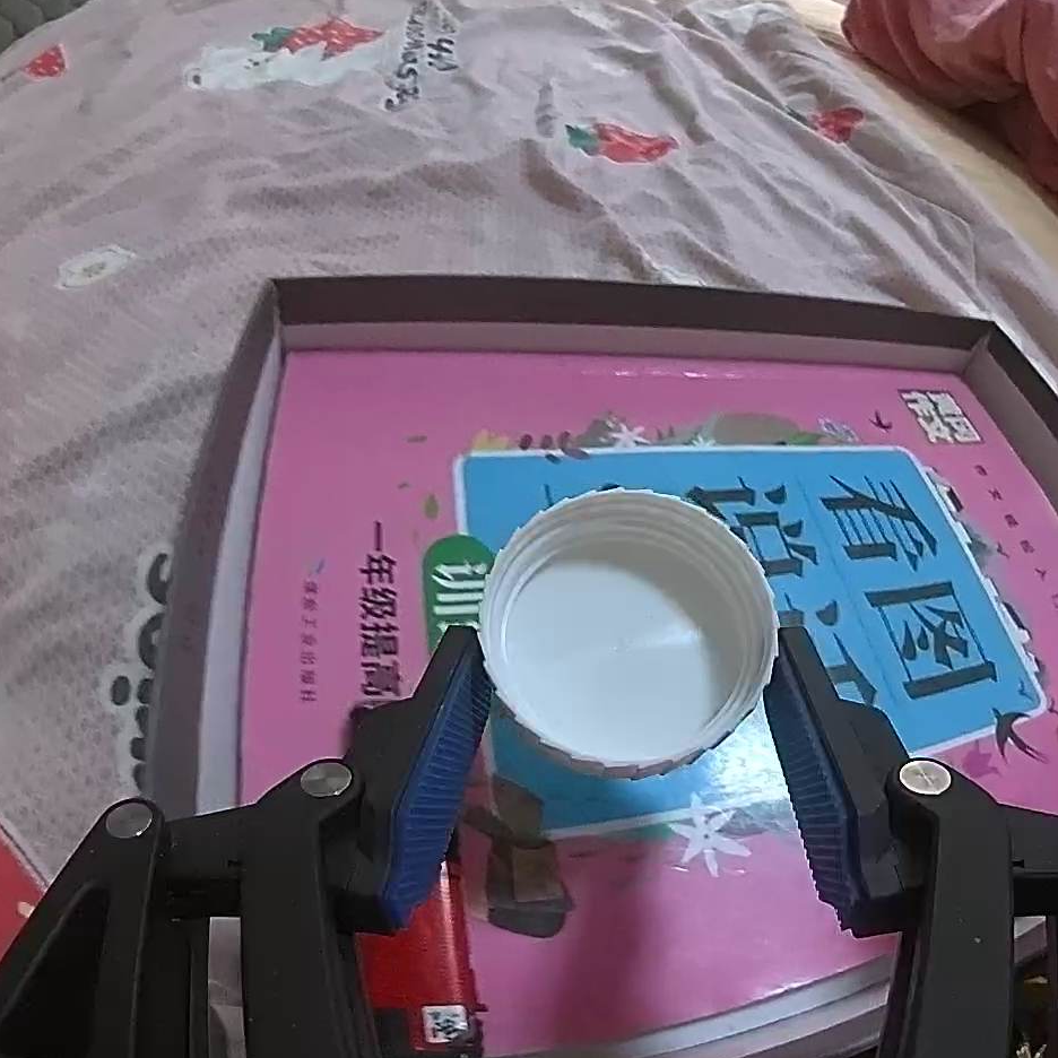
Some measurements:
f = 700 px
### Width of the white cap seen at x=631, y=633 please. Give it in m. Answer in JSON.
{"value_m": 0.050}

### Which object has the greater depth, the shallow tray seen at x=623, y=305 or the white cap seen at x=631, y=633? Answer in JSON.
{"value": "shallow tray"}

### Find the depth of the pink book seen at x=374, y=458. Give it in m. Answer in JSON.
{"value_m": 0.197}

